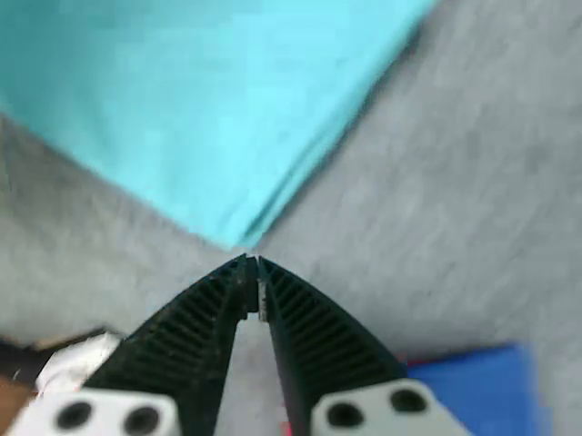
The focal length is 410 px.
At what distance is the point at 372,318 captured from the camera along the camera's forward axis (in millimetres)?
256

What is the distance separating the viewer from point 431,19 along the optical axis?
0.181 meters

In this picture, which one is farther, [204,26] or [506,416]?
[506,416]

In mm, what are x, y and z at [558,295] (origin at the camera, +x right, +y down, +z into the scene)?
(159, 49, 241)

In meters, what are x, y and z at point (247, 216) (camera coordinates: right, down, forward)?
(-0.020, 0.002, 0.225)

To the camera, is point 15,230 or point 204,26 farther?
point 15,230

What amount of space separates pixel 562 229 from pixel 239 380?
0.703 ft

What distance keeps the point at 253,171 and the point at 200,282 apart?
108mm

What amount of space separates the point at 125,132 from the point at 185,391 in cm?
16.2

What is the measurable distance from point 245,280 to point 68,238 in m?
0.162

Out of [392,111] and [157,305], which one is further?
[157,305]

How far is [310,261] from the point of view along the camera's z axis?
0.238 metres

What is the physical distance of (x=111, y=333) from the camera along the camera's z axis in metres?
0.267

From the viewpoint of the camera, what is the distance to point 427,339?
0.261 metres

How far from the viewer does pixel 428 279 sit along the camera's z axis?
240 mm

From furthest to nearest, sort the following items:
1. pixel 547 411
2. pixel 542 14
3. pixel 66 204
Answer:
pixel 547 411 → pixel 66 204 → pixel 542 14

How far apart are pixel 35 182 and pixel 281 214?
5.27 inches

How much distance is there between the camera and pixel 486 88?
0.632 feet

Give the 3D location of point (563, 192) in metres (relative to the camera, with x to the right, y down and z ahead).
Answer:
(0.143, -0.010, 0.213)

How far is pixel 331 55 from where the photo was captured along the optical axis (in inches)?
7.42

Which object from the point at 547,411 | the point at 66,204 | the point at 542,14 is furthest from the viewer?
the point at 547,411

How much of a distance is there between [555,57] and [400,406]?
0.180 meters

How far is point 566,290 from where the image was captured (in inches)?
9.41
